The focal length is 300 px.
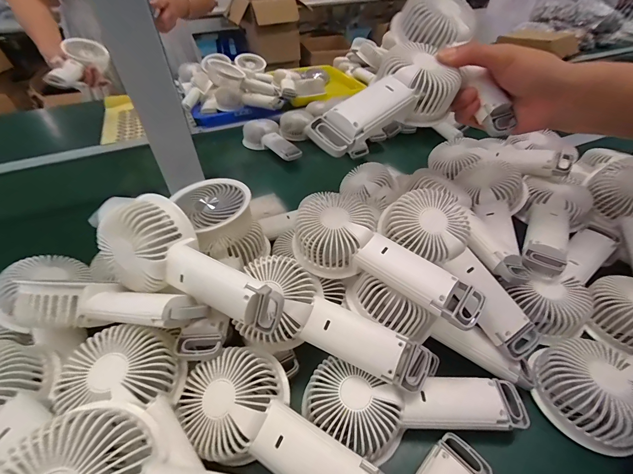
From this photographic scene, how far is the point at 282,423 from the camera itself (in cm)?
22.2

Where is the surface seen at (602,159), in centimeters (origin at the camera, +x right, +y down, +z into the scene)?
(48.1, -13.1, 49.9)

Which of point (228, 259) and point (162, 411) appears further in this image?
point (228, 259)

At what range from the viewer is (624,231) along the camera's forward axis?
0.362 m

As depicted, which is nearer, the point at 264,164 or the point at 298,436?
the point at 298,436

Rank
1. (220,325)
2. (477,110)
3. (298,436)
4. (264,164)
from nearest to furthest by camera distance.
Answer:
(298,436)
(220,325)
(477,110)
(264,164)

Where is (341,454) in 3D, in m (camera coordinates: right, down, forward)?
(0.018, 0.154, 0.210)

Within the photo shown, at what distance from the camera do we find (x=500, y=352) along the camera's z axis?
26.9 centimetres

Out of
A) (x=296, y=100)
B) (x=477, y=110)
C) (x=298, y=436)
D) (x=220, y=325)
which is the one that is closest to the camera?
(x=298, y=436)

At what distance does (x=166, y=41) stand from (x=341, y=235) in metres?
1.025

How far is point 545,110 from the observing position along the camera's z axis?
29.5 cm

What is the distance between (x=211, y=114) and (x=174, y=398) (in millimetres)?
688

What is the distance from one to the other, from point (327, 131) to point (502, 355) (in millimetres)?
254

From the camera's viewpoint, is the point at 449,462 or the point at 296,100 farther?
the point at 296,100

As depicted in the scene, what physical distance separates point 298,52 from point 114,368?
2.680 meters

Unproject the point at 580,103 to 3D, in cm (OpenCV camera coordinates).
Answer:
(25.1, -12.7, 28.2)

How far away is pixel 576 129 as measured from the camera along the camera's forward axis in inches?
12.16

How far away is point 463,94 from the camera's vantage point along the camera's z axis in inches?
11.85

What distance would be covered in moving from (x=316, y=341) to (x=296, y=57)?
267.3 cm

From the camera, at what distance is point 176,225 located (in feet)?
0.860

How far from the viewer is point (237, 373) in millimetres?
243

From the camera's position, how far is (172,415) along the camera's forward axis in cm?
22.5

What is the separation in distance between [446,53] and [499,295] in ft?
0.775
